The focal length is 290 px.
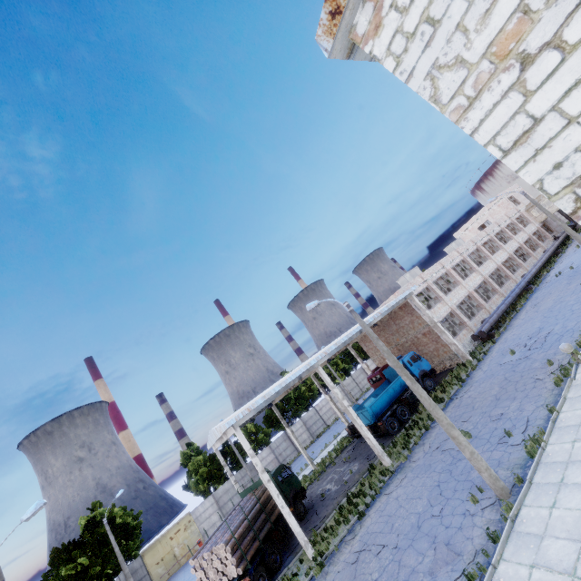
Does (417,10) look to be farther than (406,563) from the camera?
No

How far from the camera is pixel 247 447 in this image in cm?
1698

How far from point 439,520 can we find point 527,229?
51017mm

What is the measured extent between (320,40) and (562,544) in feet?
42.8

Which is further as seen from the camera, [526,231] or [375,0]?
[526,231]

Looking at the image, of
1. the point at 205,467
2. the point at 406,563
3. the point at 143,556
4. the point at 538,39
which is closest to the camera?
the point at 538,39

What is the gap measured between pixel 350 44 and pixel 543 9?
8.50 ft

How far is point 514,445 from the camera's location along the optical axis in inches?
484

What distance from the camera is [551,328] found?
20.6 m

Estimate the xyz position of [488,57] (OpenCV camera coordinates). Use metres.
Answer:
(2.33, -2.74, 3.42)

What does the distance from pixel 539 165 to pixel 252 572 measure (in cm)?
2102

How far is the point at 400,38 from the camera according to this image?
13.1 ft

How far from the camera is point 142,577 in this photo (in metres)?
31.0

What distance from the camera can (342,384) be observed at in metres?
47.8

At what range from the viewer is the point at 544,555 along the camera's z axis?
779 cm

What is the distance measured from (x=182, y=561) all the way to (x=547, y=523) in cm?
3899

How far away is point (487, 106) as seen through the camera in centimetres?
360

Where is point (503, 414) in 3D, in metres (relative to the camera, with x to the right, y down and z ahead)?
(11.10, 6.46, 15.14)

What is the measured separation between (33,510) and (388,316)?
99.2 feet

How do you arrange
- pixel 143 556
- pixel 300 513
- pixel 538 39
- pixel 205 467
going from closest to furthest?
1. pixel 538 39
2. pixel 300 513
3. pixel 143 556
4. pixel 205 467

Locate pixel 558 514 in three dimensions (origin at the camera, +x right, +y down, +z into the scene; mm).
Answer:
(7878, 6572, 8531)

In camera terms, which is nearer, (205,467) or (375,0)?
(375,0)

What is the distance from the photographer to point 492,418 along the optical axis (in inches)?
609
